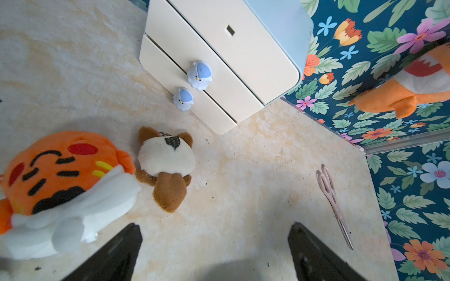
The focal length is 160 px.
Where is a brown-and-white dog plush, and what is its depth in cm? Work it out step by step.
Pixel: (166, 157)
Edges: (162, 208), (168, 135)
Apparent span = sqrt((168 - 162)**2 + (208 - 135)**2) = 73 px
Actual span ~ 8.5 cm
Distance = focal length * actual span / apparent span = 160 * 8.5 / 73 = 18.6 cm
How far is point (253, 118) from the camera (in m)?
0.36
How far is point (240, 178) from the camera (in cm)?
29.2
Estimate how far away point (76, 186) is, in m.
0.13
